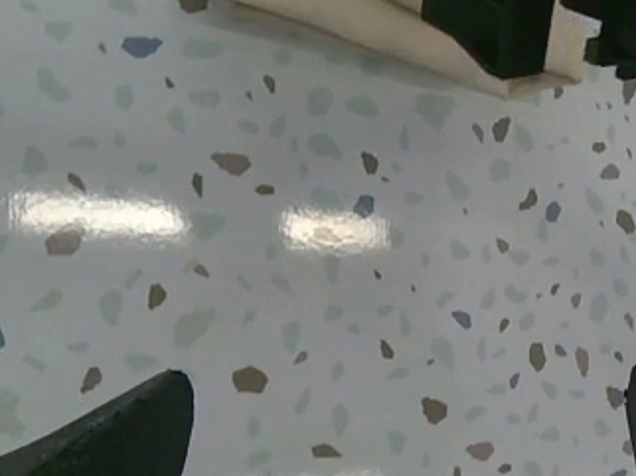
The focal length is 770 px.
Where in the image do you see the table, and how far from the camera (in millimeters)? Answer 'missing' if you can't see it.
column 403, row 459, 442 mm
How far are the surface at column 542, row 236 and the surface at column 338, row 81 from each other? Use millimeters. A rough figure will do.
172 mm.
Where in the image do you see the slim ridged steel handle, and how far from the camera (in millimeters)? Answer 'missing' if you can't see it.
missing
